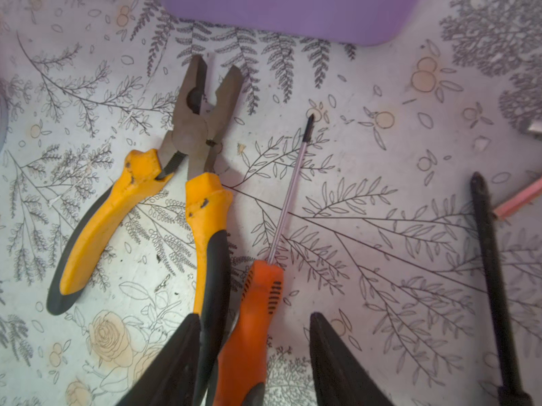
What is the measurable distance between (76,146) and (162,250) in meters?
0.090

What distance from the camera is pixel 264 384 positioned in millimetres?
104

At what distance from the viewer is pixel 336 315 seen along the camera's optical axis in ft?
0.375

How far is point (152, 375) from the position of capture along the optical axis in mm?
62

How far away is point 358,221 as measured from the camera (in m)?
0.115

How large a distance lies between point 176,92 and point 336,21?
3.64 inches

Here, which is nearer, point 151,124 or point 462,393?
point 462,393

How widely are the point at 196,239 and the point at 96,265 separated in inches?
3.18

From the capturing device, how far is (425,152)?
11.3cm

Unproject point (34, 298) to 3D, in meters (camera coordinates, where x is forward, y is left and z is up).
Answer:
(0.139, 0.155, -0.059)

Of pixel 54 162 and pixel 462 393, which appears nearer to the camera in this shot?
pixel 462 393

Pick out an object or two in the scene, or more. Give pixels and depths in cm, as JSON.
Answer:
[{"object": "thin steel shaft", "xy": [287, 202], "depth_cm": 12.0}, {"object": "floral-printed table", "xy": [390, 264], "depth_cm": 11.2}, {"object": "yellow-and-black-handled steel pliers", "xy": [193, 129], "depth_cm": 11.2}]

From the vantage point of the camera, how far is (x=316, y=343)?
3.50 inches

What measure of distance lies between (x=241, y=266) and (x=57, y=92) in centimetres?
16.9

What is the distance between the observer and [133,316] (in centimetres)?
12.9

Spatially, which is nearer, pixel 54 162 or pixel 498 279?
pixel 498 279

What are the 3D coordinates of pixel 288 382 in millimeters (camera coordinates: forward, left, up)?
(116, -8, -83)

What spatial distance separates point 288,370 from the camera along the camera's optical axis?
0.381 ft
